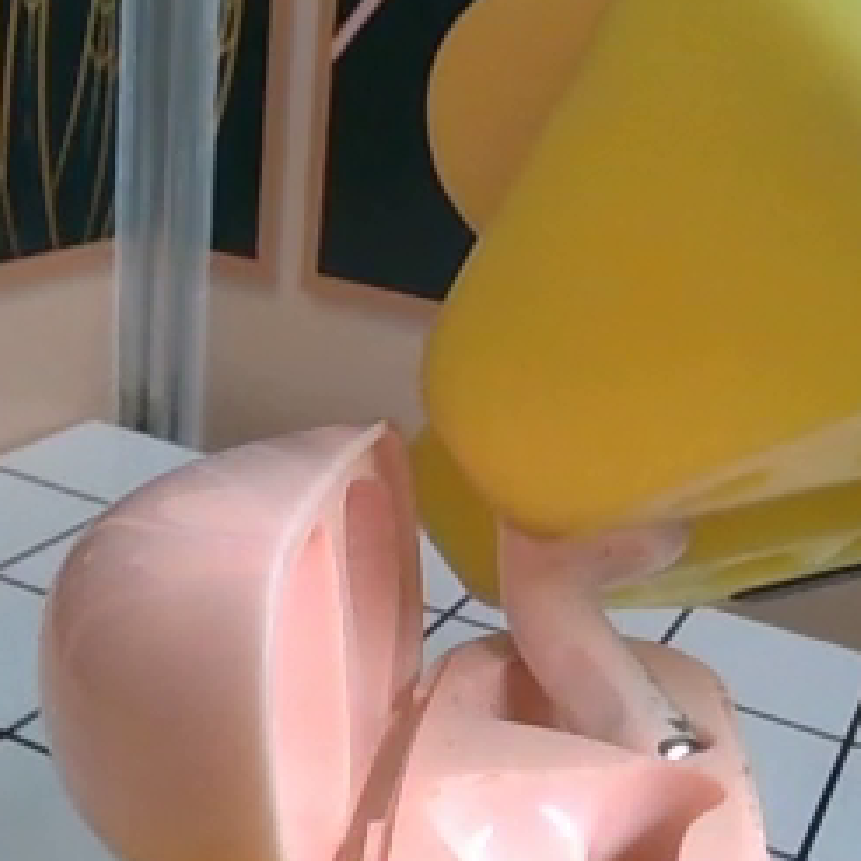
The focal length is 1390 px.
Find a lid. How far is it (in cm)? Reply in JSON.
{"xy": [229, 645], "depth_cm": 7.3}
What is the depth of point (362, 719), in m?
0.084
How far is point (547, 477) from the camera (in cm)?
8.5
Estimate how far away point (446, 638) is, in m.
0.664
